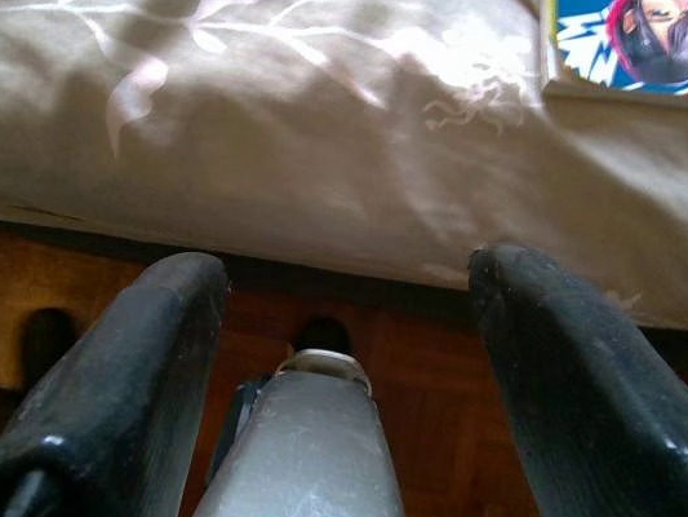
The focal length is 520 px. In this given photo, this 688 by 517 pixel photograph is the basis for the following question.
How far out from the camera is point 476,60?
0.239 meters

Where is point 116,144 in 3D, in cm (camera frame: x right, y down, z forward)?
(-11.6, -5.8, 25.6)

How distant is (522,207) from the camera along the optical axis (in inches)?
10.75

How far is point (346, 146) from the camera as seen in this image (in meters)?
0.259

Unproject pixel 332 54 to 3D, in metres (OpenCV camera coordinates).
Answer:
(-0.006, -0.094, 0.235)

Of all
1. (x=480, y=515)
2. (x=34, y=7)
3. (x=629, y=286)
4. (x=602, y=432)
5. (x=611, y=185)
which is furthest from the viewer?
(x=480, y=515)

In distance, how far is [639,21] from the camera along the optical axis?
0.237 metres

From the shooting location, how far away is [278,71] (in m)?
0.237

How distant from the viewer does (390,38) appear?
236 millimetres

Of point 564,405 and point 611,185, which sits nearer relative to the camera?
point 564,405

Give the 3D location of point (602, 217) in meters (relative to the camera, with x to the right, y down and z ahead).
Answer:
(0.134, -0.021, 0.274)

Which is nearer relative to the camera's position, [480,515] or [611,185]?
[611,185]

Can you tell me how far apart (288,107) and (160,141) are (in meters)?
0.067

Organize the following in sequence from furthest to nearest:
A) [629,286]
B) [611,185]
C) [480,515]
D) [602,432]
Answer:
[480,515] > [629,286] > [611,185] > [602,432]

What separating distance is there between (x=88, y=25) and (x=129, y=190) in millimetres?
86

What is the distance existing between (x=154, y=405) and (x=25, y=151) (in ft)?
0.852

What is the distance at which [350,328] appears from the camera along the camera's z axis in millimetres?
694

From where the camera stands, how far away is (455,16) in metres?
0.237

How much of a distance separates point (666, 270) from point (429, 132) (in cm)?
15.8

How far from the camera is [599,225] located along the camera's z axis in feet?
0.909

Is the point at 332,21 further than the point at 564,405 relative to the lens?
Yes

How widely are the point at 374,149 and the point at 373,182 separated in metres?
0.018

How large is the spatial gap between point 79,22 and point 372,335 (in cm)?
54.0
